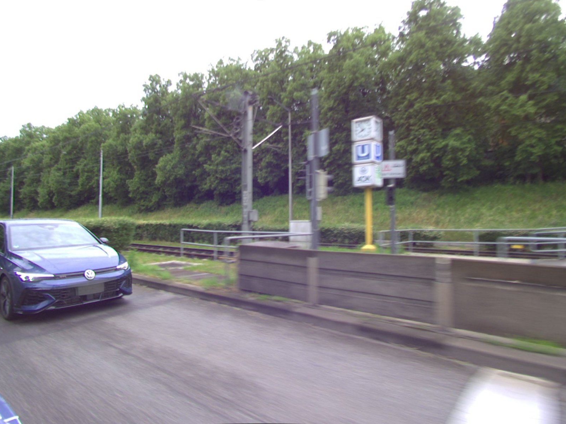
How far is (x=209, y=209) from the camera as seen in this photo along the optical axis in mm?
39391

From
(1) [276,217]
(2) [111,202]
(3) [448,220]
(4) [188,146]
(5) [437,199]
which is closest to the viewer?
(3) [448,220]

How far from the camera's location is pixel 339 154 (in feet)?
106

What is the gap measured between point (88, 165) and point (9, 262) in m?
55.2

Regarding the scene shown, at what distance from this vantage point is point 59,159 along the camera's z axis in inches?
2323

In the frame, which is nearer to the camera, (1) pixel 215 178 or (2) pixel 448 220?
(2) pixel 448 220

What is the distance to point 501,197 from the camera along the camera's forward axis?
84.0 feet

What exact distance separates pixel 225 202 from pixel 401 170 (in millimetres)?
30002

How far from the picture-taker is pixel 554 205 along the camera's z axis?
926 inches

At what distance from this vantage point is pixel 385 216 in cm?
2770

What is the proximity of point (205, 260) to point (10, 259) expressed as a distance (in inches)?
200

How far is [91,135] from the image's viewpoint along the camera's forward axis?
183 ft

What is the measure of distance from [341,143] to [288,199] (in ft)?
25.0

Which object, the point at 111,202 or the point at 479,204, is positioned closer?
the point at 479,204

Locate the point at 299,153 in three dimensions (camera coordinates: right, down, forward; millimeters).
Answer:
(1594, -5654, 35253)

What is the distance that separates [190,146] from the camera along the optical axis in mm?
42207

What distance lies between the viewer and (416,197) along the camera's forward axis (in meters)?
28.6

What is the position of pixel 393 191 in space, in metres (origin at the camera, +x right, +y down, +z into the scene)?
(9.47, -1.74, 31.08)

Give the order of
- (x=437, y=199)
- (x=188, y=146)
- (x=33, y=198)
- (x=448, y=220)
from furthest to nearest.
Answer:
(x=33, y=198)
(x=188, y=146)
(x=437, y=199)
(x=448, y=220)

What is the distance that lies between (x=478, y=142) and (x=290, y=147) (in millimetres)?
16099

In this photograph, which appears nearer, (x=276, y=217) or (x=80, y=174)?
(x=276, y=217)

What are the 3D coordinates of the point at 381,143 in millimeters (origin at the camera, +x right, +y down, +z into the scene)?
(3527, -2368, 12850)

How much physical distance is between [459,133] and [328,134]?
2366cm
